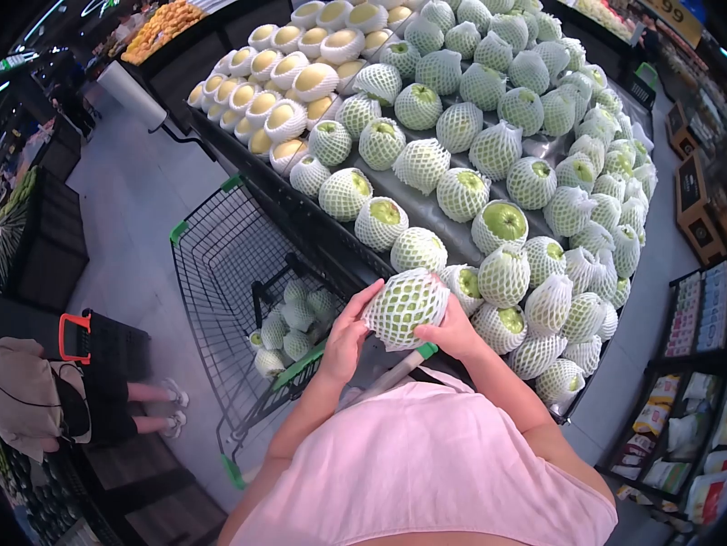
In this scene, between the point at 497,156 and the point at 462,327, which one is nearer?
the point at 462,327

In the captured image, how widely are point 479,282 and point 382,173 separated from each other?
0.309 m

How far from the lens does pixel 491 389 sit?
1.129 feet

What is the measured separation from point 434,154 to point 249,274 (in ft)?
2.914

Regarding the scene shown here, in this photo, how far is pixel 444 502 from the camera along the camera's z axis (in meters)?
0.166

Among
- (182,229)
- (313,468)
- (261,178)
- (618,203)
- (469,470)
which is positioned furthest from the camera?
(182,229)

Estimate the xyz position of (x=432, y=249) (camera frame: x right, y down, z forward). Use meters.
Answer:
(0.117, -0.040, 0.462)

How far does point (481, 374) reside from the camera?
1.151ft

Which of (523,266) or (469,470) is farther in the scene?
(523,266)

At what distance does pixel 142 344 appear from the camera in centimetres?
133.7

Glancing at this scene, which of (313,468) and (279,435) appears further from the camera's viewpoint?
(279,435)

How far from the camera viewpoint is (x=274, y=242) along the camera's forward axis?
111.8 cm

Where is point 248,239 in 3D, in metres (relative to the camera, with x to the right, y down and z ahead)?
(-0.488, -0.142, 1.113)

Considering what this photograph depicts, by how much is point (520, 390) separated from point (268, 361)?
77.9 centimetres

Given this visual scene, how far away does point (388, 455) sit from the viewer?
238 mm

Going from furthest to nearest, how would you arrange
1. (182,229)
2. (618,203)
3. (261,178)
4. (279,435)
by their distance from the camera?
(182,229) → (261,178) → (618,203) → (279,435)

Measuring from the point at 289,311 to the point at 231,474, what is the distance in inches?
22.70

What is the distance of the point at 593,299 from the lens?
377 millimetres

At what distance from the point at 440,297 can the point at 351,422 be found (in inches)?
7.37

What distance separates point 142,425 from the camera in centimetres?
92.8

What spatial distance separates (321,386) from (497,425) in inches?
8.94

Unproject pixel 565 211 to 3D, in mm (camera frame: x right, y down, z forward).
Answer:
(353, -108, 388)

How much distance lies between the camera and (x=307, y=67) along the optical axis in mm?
514
